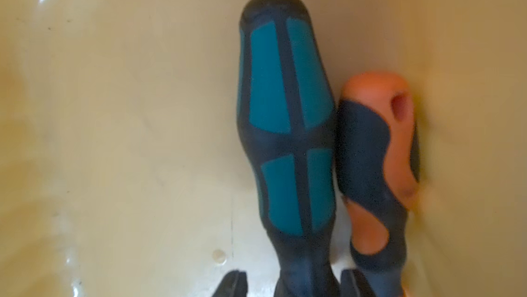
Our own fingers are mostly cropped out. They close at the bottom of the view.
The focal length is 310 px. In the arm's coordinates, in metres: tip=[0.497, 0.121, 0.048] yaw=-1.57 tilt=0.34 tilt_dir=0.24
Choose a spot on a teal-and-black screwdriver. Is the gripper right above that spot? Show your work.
Teal-and-black screwdriver: pixel (287, 139)
Spot straight below the gripper: (295, 288)
Gap right in the picture ≈ -0.001 m
Gap up in the picture ≈ 0.045 m
Picture right, in the arm's axes = (cos(yaw), sin(yaw)) = (cos(-1.57), sin(-1.57)) = (0.001, -1.000)
Picture up, in the arm's axes = (-sin(yaw), cos(yaw)) = (1.000, 0.001)
Move = gap right × picture right + gap up × picture up = -0.001 × (0.001, -1.000) + 0.045 × (1.000, 0.001) = (0.045, 0.001) m
New position = tip + move = (0.497, 0.121) + (0.045, 0.001) = (0.542, 0.122) m
Distance to move = √(0.045² + 0.001²) = 0.045 m
Lined up (within 0.02 m)? 0.045 ≥ 0.02, so no
